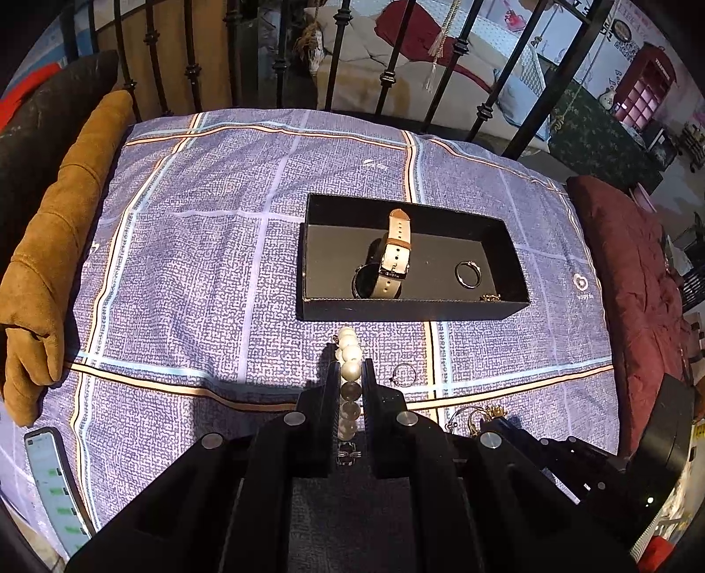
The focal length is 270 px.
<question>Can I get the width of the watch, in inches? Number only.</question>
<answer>0.8</answer>
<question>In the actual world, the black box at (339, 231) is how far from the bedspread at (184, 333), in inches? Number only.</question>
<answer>6.4</answer>
